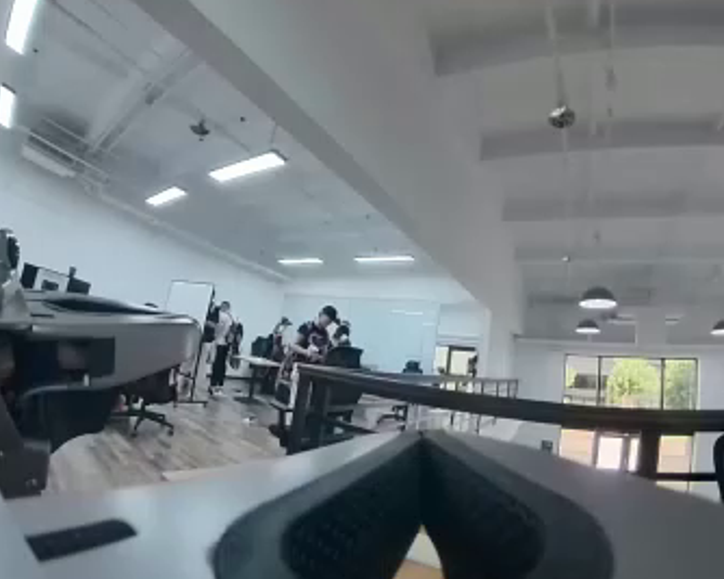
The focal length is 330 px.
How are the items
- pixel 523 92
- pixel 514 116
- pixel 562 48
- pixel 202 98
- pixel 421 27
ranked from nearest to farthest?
pixel 562 48
pixel 421 27
pixel 523 92
pixel 514 116
pixel 202 98

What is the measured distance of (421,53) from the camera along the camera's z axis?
2281 millimetres

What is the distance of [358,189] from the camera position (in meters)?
2.140

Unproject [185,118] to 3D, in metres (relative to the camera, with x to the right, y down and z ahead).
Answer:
(-2.357, -2.156, 3.773)

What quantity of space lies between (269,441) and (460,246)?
2.900 m

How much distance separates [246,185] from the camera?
5.303 meters

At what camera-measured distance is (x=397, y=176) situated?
2207 mm

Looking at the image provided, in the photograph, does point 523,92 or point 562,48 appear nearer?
point 562,48

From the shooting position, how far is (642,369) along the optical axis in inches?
167.85

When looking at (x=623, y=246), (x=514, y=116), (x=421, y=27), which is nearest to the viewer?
(x=421, y=27)

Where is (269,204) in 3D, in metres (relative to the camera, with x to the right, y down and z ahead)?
(-1.716, -1.531, 5.890)

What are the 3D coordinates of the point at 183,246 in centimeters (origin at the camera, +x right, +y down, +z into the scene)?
(-329.5, -75.6, 574.9)

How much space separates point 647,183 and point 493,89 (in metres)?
2.474

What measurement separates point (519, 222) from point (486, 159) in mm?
1385

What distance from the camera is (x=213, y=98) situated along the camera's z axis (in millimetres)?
3353

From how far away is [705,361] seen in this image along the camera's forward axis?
3.709 m

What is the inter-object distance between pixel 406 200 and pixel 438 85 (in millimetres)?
1264

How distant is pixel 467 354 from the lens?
17.532ft

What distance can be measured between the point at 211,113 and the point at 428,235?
3.123 metres

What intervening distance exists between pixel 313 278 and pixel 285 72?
5239 mm

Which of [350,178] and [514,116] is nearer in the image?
[350,178]

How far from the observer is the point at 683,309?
4144 mm
